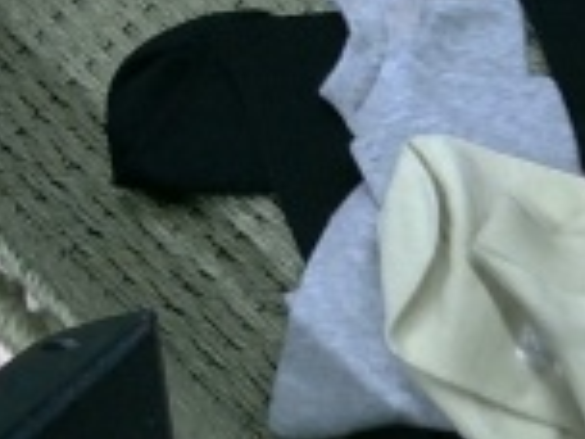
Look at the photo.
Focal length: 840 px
Taking depth into account, what's the distance between the cream sock located at [559, 333] and the grey sock located at [425, 98]? No need to be exact. -> The distance is about 98 mm.
whether the cream sock located at [559, 333] is farther from the viewer than the grey sock located at [425, 98] -> No
Let me know whether the surface at [105, 175] is farther from the camera than 800 mm. -> No
Please tell me the depth of the surface at [63, 1] as seen from the camera. No need to be exact. -> That's 374 mm.
how about the surface at [167, 155], is it farther than 400 mm from the camera -> No
From this vantage point, how far off is the surface at [529, 1]? No need to be exact. -> Somewhere near 302 mm.
